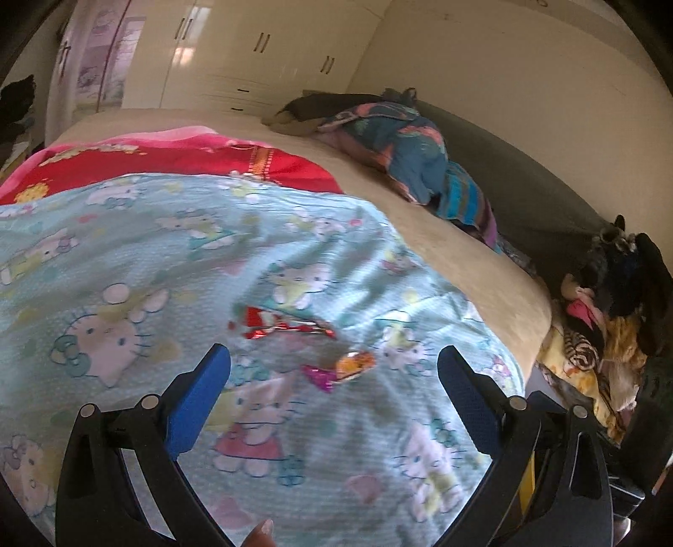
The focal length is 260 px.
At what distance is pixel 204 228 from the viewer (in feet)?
1.059

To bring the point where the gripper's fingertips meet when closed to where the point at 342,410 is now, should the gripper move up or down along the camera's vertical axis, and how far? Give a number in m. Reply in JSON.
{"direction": "down", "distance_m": 0.089}

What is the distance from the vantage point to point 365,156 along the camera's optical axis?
4.016 feet

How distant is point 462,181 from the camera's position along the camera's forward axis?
3.404 feet

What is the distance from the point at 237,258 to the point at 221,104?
8.135 ft

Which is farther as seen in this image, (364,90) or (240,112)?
(364,90)

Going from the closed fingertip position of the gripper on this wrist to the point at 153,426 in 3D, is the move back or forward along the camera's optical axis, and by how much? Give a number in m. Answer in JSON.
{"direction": "back", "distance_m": 0.079}

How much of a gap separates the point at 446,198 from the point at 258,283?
991 millimetres

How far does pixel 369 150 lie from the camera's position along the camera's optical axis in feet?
3.663

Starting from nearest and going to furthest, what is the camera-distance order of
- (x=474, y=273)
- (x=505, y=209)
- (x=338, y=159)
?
(x=474, y=273), (x=338, y=159), (x=505, y=209)

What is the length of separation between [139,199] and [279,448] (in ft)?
1.279

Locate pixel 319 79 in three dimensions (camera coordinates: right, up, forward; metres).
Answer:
(-0.157, 2.145, 2.199)

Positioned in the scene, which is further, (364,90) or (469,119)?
(364,90)

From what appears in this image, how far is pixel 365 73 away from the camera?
7.278ft

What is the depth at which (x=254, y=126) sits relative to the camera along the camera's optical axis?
3.945 feet

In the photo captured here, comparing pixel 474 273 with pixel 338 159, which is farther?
pixel 338 159

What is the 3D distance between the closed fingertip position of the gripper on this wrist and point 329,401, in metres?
0.122

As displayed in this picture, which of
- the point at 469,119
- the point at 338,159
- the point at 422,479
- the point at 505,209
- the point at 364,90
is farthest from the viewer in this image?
the point at 364,90

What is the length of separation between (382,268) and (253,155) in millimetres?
414

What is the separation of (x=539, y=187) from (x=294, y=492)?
1781 millimetres

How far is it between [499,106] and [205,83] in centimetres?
248.8

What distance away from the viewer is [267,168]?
21.74 inches

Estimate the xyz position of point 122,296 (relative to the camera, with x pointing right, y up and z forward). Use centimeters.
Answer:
(-21.6, -2.0, 19.6)

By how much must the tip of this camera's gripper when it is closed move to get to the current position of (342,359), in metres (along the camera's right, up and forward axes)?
(0.008, -0.049, 0.123)

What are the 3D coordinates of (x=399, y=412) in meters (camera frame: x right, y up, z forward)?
(0.065, -0.135, 0.226)

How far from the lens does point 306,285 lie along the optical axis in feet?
1.041

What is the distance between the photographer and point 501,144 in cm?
131.9
